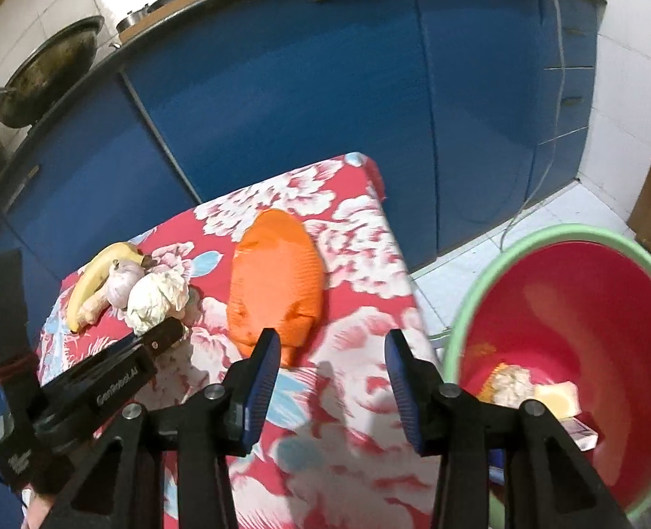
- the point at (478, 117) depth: 513mm
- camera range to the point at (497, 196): 712mm
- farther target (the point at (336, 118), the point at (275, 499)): The point at (336, 118)
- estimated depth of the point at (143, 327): 188mm
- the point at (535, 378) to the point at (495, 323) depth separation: 58mm
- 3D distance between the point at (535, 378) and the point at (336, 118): 504mm
